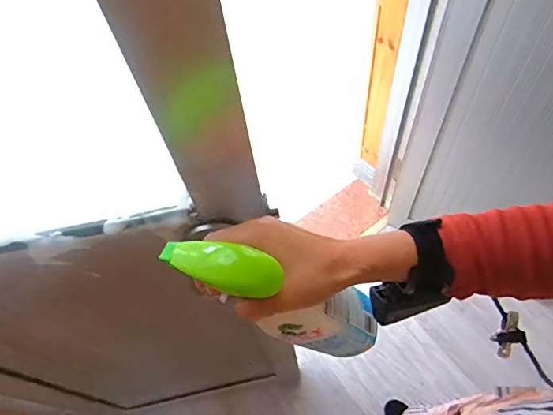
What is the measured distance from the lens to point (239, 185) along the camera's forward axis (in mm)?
401

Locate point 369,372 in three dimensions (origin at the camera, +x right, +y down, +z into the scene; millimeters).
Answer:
(272, 479, 1272)

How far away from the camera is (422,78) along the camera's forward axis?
104.4 centimetres

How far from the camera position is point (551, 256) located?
1.063 feet

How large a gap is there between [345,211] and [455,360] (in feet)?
1.896

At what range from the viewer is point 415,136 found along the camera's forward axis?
3.954 ft

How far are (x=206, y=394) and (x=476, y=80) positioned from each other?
105.0 centimetres

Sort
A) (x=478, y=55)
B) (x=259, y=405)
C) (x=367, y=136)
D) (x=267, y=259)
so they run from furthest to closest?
(x=367, y=136) → (x=259, y=405) → (x=478, y=55) → (x=267, y=259)

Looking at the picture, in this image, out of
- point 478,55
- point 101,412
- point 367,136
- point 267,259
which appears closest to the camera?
point 267,259

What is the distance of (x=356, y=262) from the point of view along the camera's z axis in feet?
1.106

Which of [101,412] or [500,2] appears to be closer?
[500,2]

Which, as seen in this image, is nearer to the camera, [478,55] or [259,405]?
[478,55]

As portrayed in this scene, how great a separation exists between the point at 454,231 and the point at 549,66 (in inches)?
26.31

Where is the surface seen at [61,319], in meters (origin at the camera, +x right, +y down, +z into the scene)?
(-0.294, 0.154, 0.625)

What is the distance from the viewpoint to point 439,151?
47.27 inches

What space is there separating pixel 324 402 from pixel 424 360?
315mm

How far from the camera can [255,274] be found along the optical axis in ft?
1.020

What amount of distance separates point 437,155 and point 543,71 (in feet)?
1.325

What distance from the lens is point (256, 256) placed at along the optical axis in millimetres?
315

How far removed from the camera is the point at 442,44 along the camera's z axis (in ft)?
3.049

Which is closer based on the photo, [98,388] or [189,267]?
[189,267]

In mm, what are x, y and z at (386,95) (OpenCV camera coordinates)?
(308, -313, 1223)

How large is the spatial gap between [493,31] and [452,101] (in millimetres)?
246
